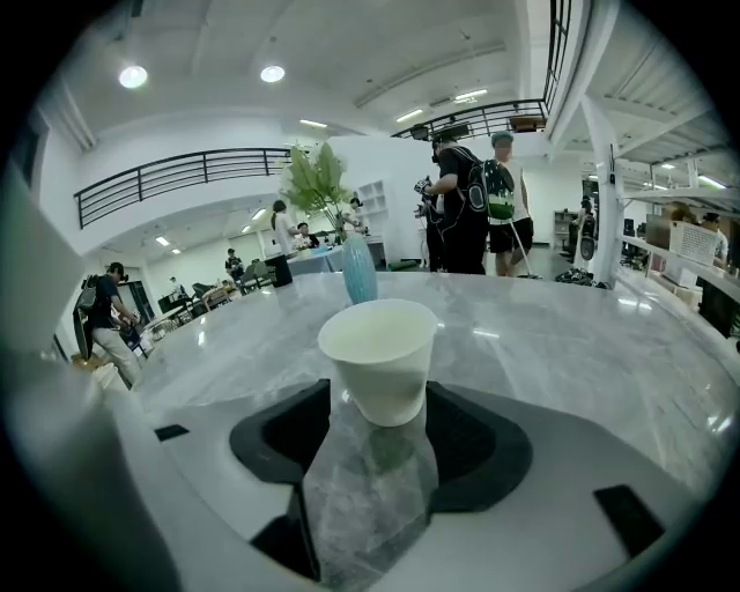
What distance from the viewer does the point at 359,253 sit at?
0.884ft

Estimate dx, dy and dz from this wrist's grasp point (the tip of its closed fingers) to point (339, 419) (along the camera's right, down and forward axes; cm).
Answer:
(-2.1, 4.4, 1.6)

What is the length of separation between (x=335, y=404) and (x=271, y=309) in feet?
1.16

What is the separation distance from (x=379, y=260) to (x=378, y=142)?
261.9 cm

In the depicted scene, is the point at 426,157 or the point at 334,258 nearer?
the point at 334,258

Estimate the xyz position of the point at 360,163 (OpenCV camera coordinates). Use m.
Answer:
(-0.312, -3.054, 3.384)

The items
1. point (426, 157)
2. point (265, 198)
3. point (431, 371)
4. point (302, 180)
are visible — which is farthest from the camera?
point (265, 198)

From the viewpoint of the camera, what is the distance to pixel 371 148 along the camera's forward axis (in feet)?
10.24

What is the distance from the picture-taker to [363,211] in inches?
147.81

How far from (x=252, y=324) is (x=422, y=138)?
18.448 ft

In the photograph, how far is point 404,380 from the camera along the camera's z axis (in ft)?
0.28

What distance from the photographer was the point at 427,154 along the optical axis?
267.0 centimetres

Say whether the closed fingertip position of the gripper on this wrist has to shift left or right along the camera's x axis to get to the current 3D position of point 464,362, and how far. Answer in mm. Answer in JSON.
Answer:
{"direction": "right", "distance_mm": 95}

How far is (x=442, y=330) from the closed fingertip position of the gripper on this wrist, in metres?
0.14

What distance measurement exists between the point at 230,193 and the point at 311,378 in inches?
181.02

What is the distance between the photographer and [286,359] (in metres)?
0.21

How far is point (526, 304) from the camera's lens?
0.21 meters

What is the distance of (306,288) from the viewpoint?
20.51 inches

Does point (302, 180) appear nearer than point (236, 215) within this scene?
Yes

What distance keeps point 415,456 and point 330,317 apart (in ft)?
0.81

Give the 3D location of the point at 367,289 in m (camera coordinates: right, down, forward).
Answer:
(-0.011, -0.014, 0.286)

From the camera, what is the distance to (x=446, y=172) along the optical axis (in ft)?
3.17

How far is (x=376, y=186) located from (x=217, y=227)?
14.701 ft

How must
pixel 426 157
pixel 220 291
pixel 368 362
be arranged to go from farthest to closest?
1. pixel 426 157
2. pixel 220 291
3. pixel 368 362

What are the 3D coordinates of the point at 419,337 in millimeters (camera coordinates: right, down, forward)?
(24, 20, 88)

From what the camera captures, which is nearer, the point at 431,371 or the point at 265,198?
the point at 431,371

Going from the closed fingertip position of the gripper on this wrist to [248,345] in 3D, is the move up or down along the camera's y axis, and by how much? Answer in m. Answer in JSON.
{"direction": "down", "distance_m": 0.027}
